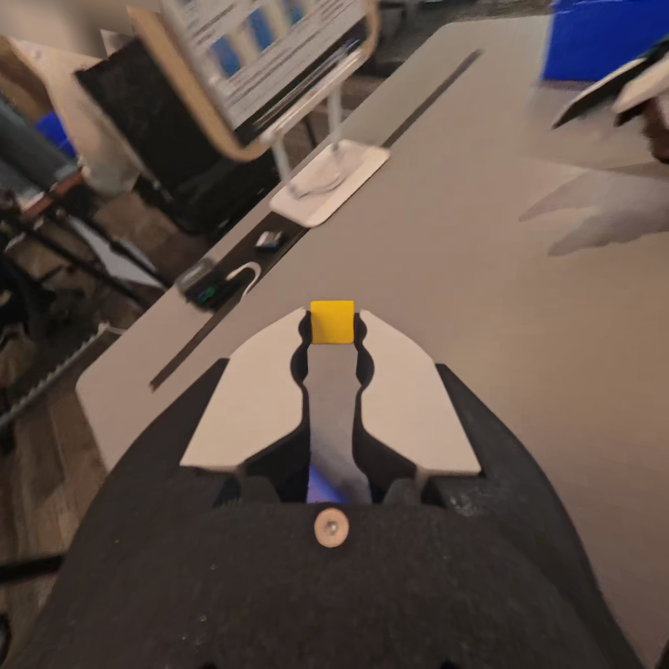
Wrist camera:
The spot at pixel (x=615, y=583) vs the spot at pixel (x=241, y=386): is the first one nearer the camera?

No

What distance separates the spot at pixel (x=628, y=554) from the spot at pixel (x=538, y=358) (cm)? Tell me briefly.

Around 17.5 centimeters.

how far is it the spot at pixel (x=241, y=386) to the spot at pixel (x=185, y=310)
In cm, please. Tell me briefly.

Somewhere around 51.8 centimeters.

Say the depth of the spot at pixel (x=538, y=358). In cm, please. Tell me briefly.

31.4 centimeters from the camera.

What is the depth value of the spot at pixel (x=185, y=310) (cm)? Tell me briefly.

About 53.0 centimeters from the camera.

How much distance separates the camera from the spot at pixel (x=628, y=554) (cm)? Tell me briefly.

Roughly 22.9 centimeters from the viewpoint.

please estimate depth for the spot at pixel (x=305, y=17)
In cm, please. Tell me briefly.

I'd say 37.6 centimeters.

